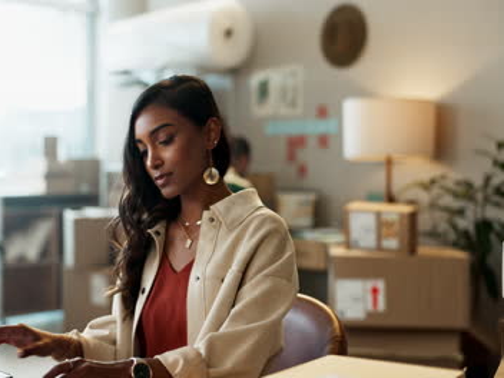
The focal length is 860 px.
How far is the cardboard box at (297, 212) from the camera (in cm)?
533.6
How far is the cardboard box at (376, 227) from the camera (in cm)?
434.8
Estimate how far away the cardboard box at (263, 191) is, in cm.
551.6
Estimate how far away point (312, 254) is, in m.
4.816
